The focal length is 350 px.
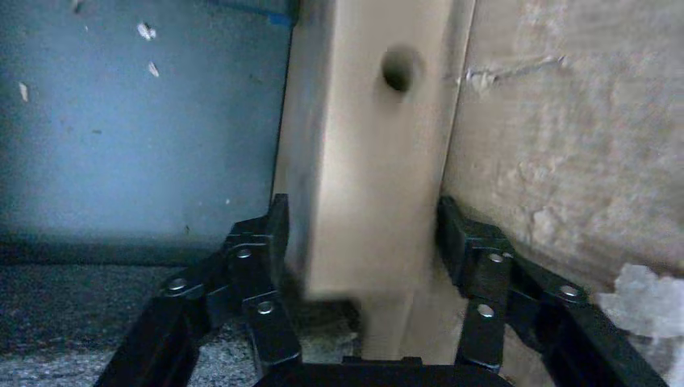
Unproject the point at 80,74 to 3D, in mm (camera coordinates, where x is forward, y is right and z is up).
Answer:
(217, -164, 76)

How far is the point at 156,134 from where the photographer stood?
0.788 ft

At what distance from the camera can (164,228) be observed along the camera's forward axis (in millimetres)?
261

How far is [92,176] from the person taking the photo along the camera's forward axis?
236 mm

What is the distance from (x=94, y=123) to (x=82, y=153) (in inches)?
0.86

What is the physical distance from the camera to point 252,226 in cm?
13.2

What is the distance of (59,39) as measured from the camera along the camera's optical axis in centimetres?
20.8

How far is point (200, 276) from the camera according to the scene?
104 millimetres

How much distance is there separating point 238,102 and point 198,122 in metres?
0.03

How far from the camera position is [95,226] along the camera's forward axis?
246 mm

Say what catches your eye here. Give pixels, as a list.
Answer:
- box (363,161)

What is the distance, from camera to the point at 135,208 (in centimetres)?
25.0

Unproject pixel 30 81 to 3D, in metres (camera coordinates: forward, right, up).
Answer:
(0.210, -0.189, 0.070)

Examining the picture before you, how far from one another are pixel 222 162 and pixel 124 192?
2.72 inches

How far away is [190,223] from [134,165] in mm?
56
